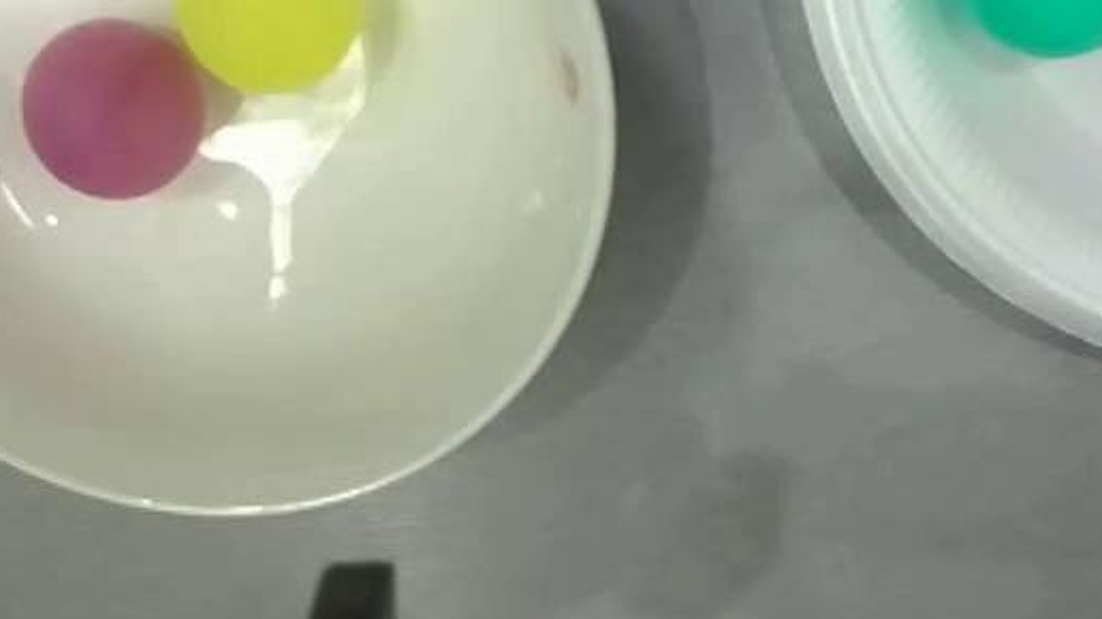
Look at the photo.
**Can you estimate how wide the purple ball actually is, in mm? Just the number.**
40

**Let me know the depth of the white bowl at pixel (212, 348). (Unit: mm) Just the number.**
376

